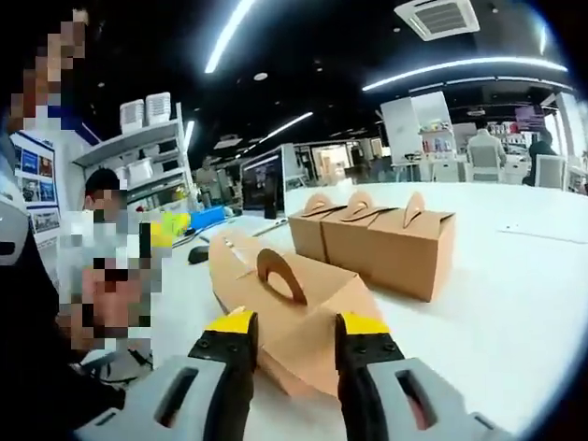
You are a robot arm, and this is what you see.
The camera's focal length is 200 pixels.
From the camera's point of view, is pixel (417, 339) or pixel (360, 68) farther away?

pixel (360, 68)

Which is the more faraway one, pixel (290, 213) or pixel (196, 283)?

pixel (290, 213)

Give the 3D distance separating pixel (364, 135) and pixel (417, 339). Use meters. Just the number.

5.60

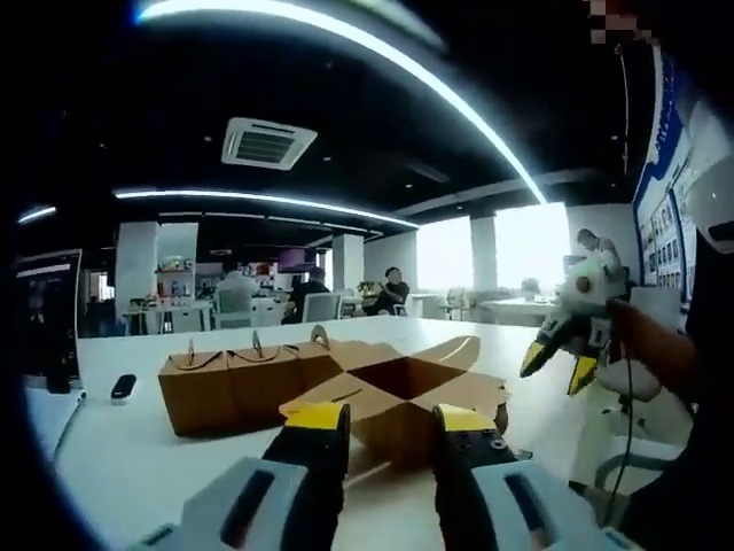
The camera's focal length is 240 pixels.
From the camera's point of view, is pixel (271, 210) or pixel (521, 309) farther away?

pixel (271, 210)

Which is the more faraway one, pixel (289, 173) or pixel (421, 385)?

pixel (289, 173)

Give the 3D distance separating pixel (289, 173) and pixel (271, 210). Use meters. Just the number.

1.61

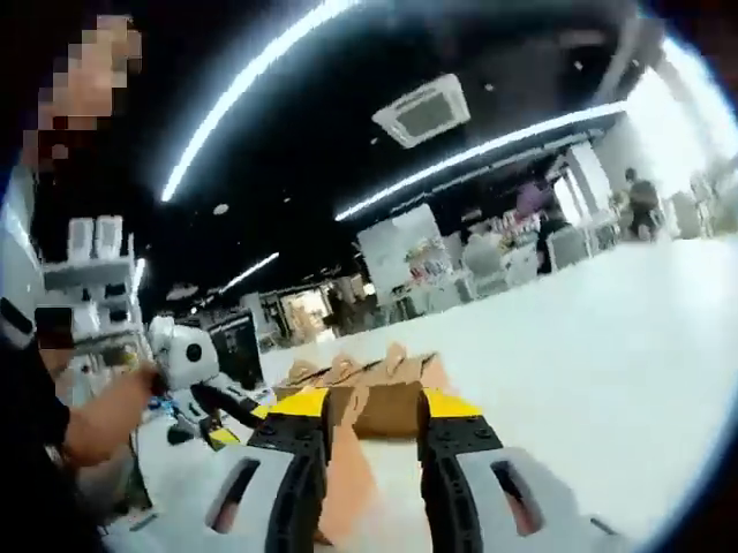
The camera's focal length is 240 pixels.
From the camera's point of view, is pixel (313, 431) or pixel (215, 445) farther away?

pixel (215, 445)

Which is the more faraway one, pixel (509, 433) or pixel (427, 327)?

pixel (427, 327)

Give the 3D distance separating pixel (509, 433) and pixel (427, 327). Use meters. Just the number.

0.68

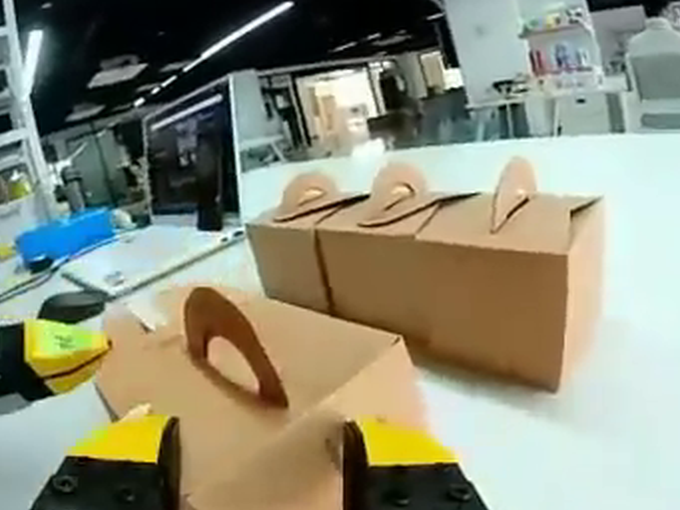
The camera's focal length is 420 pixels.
From the camera's point of view, is pixel (112, 246) or pixel (381, 351) farther away?

pixel (112, 246)

Which is the more faraway one, pixel (393, 433) or pixel (359, 303)?

pixel (359, 303)

Give the 3D distance separating pixel (112, 246) and pixel (74, 283). Use meters. Just the number.

0.18

